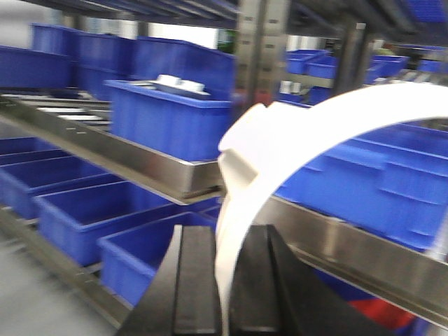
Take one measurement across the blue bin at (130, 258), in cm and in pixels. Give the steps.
Physical span ≈ 40.3 cm
Edges: (104, 285), (174, 216)
Span in pixels = √((174 − 104)² + (285 − 216)²) = 98 px
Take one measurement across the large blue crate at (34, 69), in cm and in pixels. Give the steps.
Physical span ≈ 17.8 cm
Edges: (34, 87), (35, 51)
Span in pixels = √((35 − 34)² + (87 − 51)²) = 36 px
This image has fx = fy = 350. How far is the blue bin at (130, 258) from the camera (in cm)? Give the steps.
Depth = focal length × physical span / span in pixels = 350 × 40.3 / 98 = 143.9 cm
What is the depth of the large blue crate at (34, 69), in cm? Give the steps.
Depth = focal length × physical span / span in pixels = 350 × 17.8 / 36 = 173.1 cm
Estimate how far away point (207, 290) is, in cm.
8.4
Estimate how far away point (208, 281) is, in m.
0.087
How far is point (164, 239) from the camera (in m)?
1.460
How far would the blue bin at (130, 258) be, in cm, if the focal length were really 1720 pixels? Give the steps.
Depth = focal length × physical span / span in pixels = 1720 × 40.3 / 98 = 707.3 cm
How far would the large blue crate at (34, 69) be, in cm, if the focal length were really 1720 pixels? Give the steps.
Depth = focal length × physical span / span in pixels = 1720 × 17.8 / 36 = 850.4 cm
